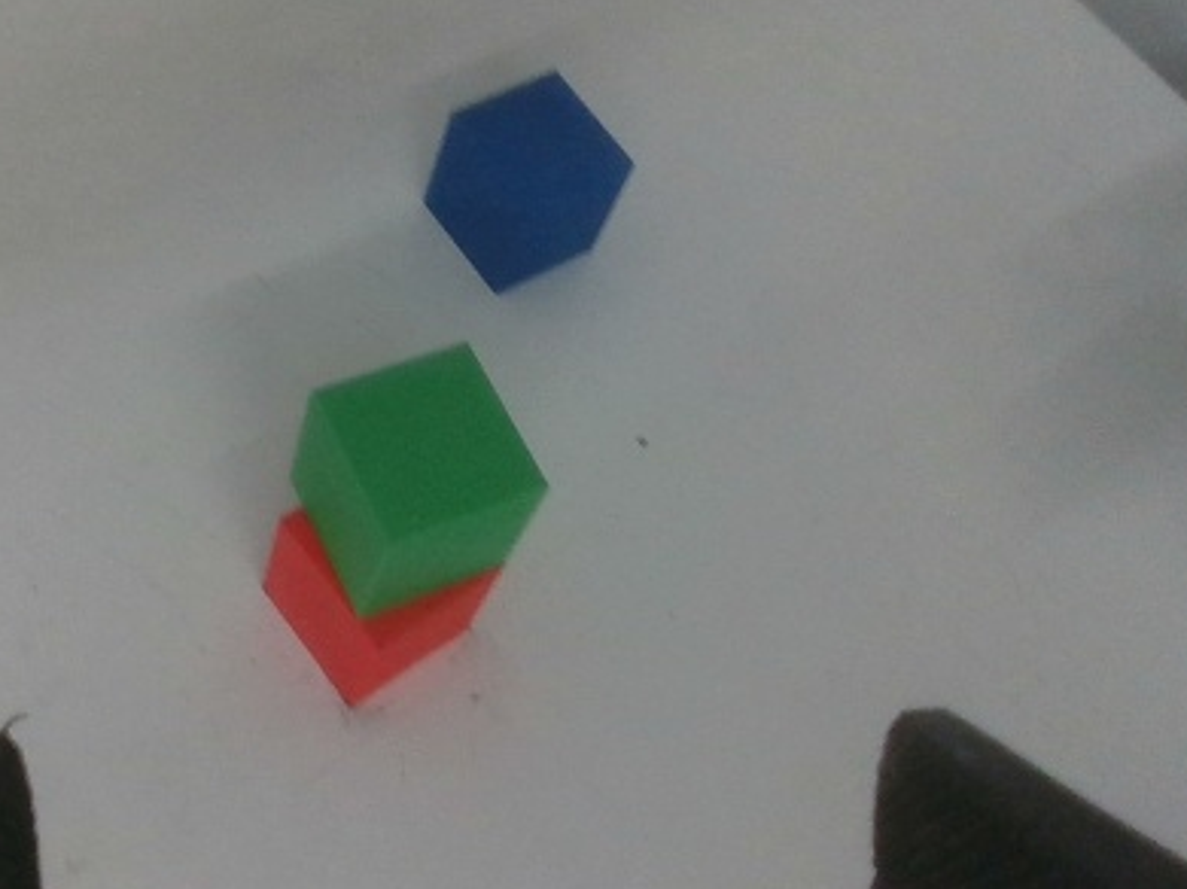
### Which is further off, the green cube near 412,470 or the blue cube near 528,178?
the blue cube

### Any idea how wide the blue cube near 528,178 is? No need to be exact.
0.07 m

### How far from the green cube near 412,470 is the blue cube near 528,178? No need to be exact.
0.18 m

